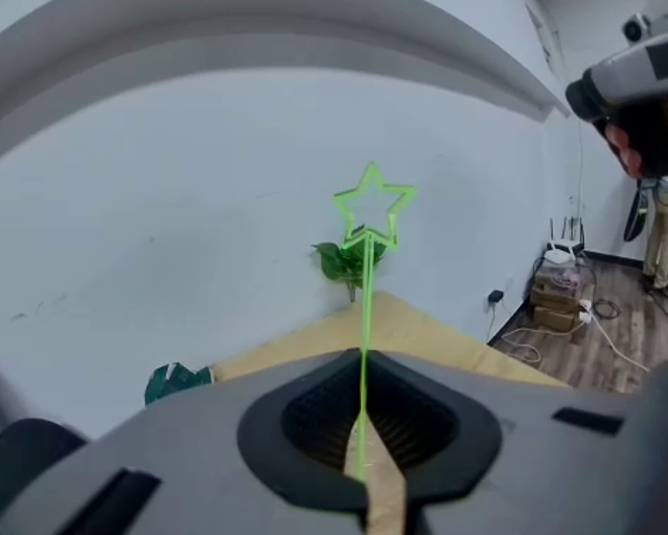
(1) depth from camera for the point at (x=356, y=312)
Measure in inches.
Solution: 21.1 in
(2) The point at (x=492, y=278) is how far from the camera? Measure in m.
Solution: 0.894 m
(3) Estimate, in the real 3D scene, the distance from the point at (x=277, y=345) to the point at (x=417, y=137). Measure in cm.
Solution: 68.7 cm
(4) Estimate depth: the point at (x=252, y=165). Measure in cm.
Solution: 40.5 cm
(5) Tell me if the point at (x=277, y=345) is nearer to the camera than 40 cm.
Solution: no
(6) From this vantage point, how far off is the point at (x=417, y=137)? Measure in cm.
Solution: 54.2 cm
